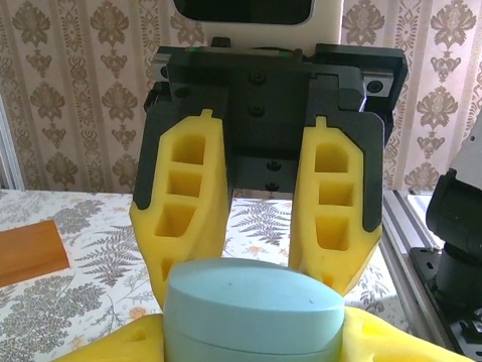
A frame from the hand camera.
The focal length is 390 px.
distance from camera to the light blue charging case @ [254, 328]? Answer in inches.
Maybe 2.7 in.
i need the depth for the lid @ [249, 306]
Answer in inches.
2.8 in, roughly.
